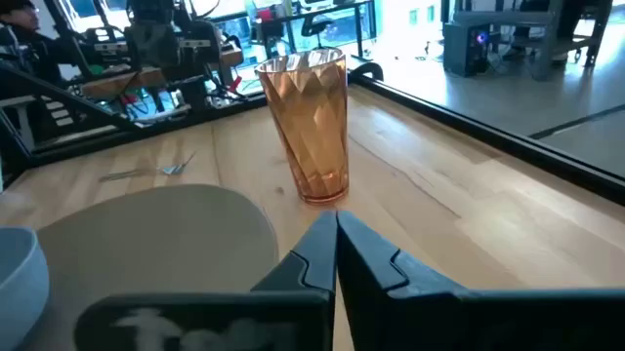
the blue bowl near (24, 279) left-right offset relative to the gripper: 0.23m left
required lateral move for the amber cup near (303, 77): Left
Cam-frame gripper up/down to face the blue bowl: Down
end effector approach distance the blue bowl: 0.10m
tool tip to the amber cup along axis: 0.21m
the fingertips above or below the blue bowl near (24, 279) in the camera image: Above
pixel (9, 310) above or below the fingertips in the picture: Below
